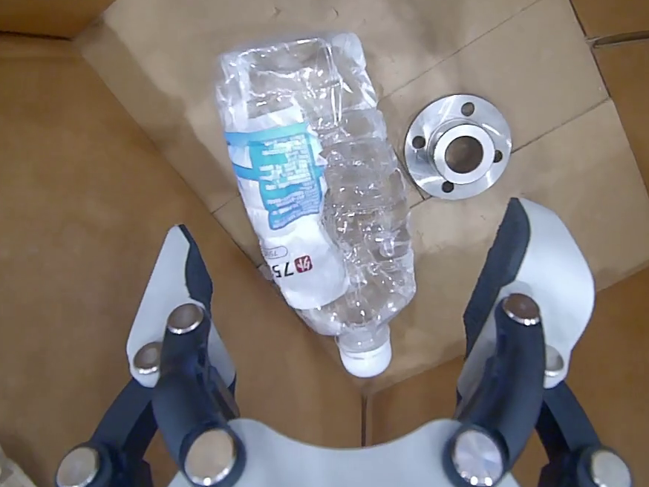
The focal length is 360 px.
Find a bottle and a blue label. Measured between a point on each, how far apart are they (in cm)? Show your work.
Bottle: pixel (303, 124), depth ≈ 15.0 cm
Blue label: pixel (287, 173), depth ≈ 15.3 cm
Gap in the image plane ≈ 2.2 cm
Depth gap = 15.3 − 15.0 = 0.3 cm
Distance = √(gap in the image plane² + depth gap²) = √(2.2² + 0.3²) = 2.2 cm
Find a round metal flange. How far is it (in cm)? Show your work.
Position in the image: (458, 143)
Edges: (405, 146), (511, 146)
Size in the image = 511 − 405 = 106 px
Physical size ≈ 5.7 cm
Distance from the camera = focal length × physical size ÷ size in the image = 360 × 5.7 ÷ 106 = 19.4 cm
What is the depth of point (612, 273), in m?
0.224
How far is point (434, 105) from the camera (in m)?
0.191
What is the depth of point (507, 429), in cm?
6.3
